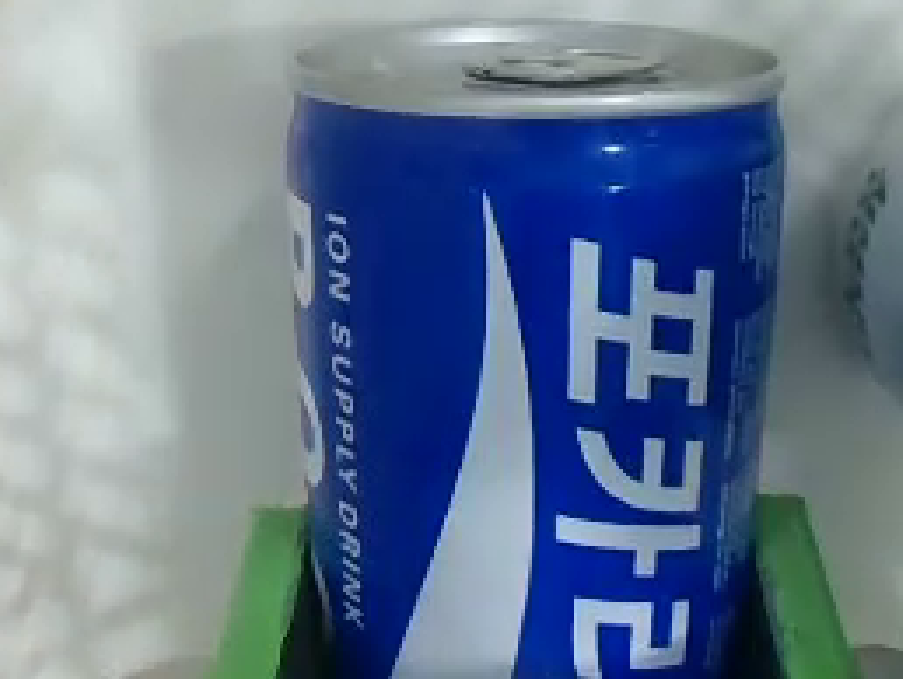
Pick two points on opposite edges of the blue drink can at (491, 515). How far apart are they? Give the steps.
Actual size ≈ 4.4 cm
Edge pixels: (309, 504), (749, 531)
Size in the image = √((749 - 309)² + (531 - 504)²) = 441 px
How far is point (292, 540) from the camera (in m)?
0.137
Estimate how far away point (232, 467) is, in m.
0.177
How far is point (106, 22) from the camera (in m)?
0.162
